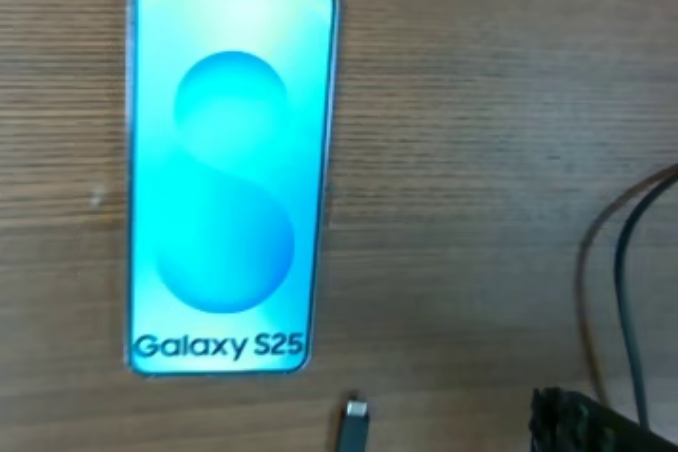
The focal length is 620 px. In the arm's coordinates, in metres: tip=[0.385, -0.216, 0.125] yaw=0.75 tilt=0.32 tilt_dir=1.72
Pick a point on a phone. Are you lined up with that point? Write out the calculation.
Phone: at (232, 31)
Where the gripper would land: (187, 228)
Gap right in the image ≈ 0.016 m
Gap up in the image ≈ 0.068 m
Image right, in the arm's axes = (cos(yaw), sin(yaw)) = (cos(0.75), sin(0.75)) = (0.732, 0.682)
Image up, in the arm's axes = (-sin(yaw), cos(yaw)) = (-0.682, 0.732)
Move = gap right · image right + gap up · image up = 0.016 · (0.732, 0.682) + 0.068 · (-0.682, 0.732) = (-0.035, 0.061) m
Target = tip + move = (0.385, -0.216) + (-0.035, 0.061) = (0.350, -0.155) m
Distance to move = √((-0.035)² + 0.061²) = 0.070 m
Lined up (within 0.02 m)? 0.070 ≥ 0.02, so no
